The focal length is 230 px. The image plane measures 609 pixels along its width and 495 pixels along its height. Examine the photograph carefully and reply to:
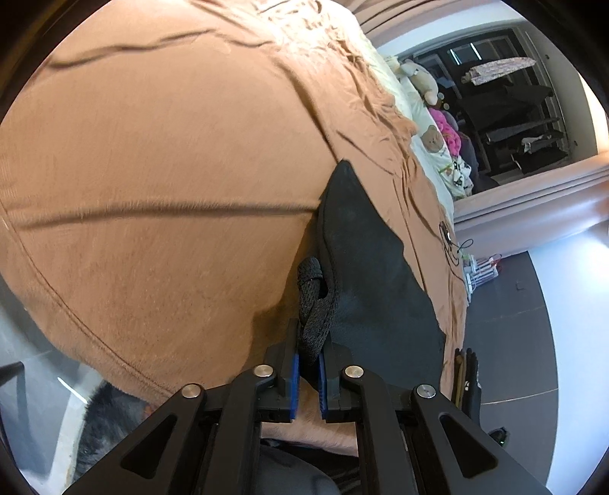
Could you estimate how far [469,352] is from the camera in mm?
616

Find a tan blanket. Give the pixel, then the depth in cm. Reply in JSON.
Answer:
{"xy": [160, 160], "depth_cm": 12.2}

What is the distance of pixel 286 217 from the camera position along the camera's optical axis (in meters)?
0.198

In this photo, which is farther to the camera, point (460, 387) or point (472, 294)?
point (472, 294)

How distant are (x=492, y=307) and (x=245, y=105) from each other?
2.096m

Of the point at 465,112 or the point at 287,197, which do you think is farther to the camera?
the point at 465,112

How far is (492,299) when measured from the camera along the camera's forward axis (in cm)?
148.7

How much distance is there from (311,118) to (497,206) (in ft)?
5.758

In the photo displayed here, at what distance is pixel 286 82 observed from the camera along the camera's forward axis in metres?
0.274

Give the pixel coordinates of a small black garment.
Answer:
[365, 274]

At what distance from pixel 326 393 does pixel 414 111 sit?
1727 millimetres

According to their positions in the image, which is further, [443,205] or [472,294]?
[472,294]

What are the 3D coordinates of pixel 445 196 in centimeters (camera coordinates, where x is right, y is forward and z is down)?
(87.0, 122.7, -42.7)

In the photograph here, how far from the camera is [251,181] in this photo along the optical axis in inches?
7.09

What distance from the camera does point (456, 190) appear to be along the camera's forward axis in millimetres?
1472

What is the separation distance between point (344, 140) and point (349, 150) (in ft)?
0.077

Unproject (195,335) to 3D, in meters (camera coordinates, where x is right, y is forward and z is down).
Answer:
(-0.062, 0.118, 0.040)

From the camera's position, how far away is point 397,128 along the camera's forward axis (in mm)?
627

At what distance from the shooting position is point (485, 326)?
1.406 m
